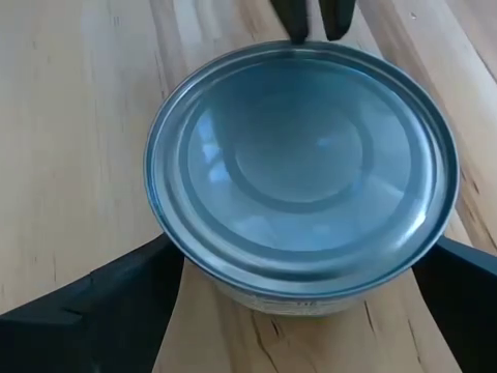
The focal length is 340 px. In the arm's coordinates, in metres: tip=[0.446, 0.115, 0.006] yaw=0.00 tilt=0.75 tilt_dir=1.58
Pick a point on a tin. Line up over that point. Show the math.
Tin: pixel (300, 162)
Going straight down, the gripper lands at: (299, 244)
Error right in the picture ≈ -0.001 m
Error up in the picture ≈ 0.017 m
Picture right, in the arm's axes = (cos(yaw), sin(yaw)) = (cos(0.00), sin(0.00)) = (1.000, 0.000)
Picture up, in the arm's axes = (-sin(yaw), cos(yaw)) = (0.000, 1.000)
Move = error right × picture right + error up × picture up = -0.001 × (1.000, 0.000) + 0.017 × (0.000, 1.000) = (-0.001, 0.017) m
Goal = tip + move = (0.446, 0.115) + (-0.001, 0.017) = (0.445, 0.132) m
Distance to move = √((-0.001)² + 0.017²) = 0.017 m
Lined up before moving (within 0.02 m)? 0.017 < 0.02, so yes
